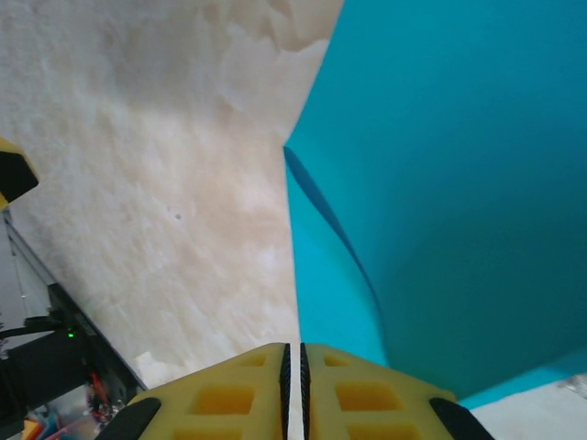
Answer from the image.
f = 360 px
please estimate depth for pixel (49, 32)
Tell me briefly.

Looks like 26.1 centimeters.

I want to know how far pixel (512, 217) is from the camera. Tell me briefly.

Approximately 8.9 centimeters.

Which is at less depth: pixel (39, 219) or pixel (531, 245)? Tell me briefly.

pixel (531, 245)

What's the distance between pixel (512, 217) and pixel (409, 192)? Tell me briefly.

approx 2.8 centimeters

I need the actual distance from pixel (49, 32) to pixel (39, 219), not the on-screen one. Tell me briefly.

Estimated: 23.3 centimeters.

